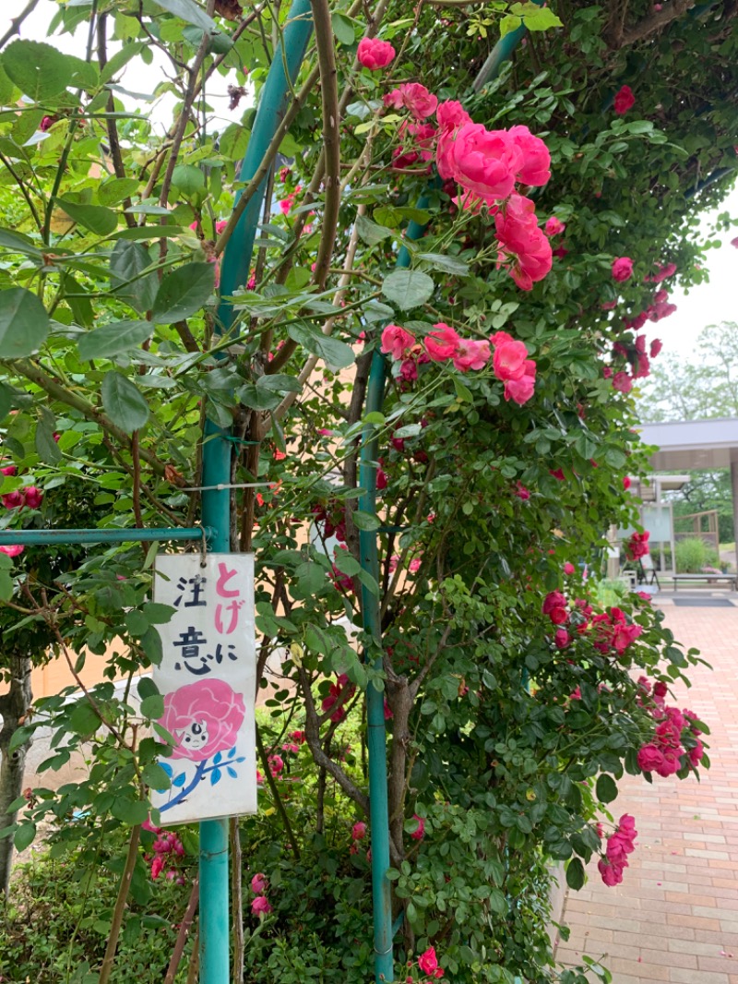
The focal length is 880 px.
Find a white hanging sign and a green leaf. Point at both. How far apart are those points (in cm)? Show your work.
White hanging sign: at (208, 685), depth: about 96.3 cm
Green leaf: at (113, 339), depth: about 67.2 cm
Gap in the image plane: about 32.9 cm
Depth gap = 96.3 - 67.2 = 29.1 cm
Straight-line distance = sqrt(gap in the image plane^2 + depth gap^2) = sqrt(32.9^2 + 29.1^2) = 43.9 cm
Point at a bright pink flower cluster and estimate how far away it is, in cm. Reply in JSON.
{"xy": [483, 174], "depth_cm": 88.5}
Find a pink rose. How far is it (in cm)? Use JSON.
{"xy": [522, 242], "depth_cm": 95.2}
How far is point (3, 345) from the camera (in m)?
0.605
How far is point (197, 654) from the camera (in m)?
0.966
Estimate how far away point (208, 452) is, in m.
1.009
